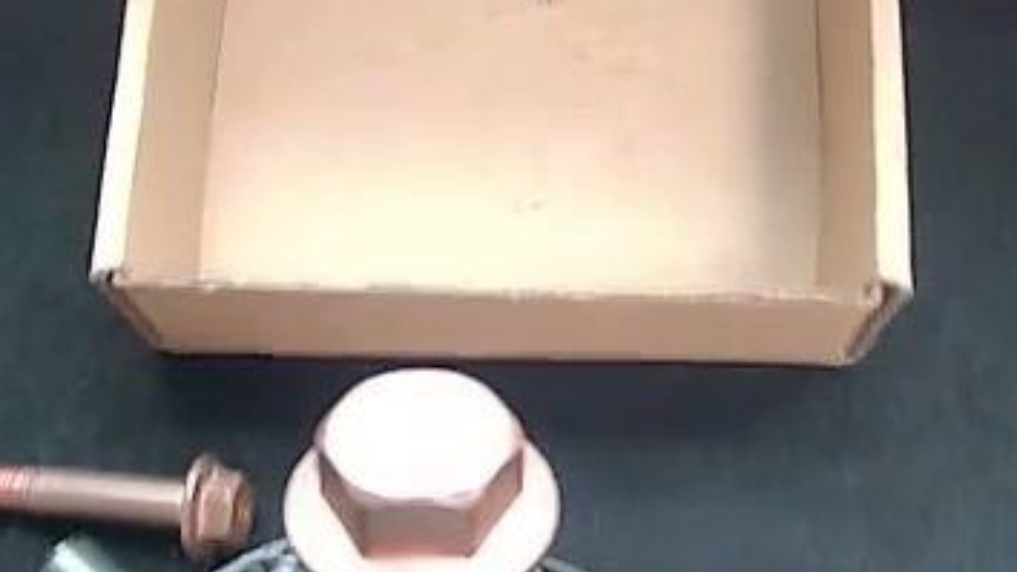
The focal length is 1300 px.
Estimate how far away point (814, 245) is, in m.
0.285
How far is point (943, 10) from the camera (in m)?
0.312
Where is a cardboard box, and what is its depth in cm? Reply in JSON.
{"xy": [509, 58], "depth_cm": 31.3}
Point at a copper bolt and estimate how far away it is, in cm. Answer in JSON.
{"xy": [205, 504], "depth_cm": 27.3}
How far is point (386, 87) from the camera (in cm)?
31.3
